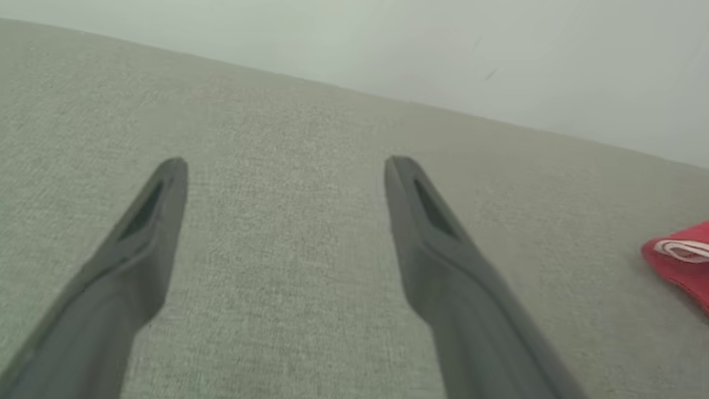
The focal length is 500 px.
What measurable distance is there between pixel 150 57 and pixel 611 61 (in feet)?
1.79

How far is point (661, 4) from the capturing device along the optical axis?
0.60 m

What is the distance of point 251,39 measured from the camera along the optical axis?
0.57m

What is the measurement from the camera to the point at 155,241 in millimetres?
83

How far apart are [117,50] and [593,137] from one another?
60.5 cm

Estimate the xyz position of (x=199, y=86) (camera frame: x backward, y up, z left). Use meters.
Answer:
(-0.362, 0.087, 0.118)

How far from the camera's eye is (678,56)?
64.2 cm

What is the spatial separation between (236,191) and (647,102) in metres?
0.61

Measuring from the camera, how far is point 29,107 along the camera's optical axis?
0.925ft

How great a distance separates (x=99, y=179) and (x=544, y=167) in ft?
1.08

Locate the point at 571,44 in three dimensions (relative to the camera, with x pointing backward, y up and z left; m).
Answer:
(-0.619, 0.189, -0.260)

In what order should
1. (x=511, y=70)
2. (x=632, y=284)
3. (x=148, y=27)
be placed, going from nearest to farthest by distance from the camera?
(x=632, y=284) → (x=148, y=27) → (x=511, y=70)

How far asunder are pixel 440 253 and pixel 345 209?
20.2 cm

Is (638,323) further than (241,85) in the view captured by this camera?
No

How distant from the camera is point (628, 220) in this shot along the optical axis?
376 mm

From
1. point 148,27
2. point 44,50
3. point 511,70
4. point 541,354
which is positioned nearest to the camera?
point 541,354

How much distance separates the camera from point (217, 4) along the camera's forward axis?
0.54 metres

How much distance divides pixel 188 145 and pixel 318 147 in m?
0.09

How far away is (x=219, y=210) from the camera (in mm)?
253

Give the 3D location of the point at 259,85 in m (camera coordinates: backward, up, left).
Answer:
(-0.394, 0.094, 0.077)

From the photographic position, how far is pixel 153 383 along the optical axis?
180mm

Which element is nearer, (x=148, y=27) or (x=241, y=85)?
(x=241, y=85)

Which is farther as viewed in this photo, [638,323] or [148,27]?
[148,27]
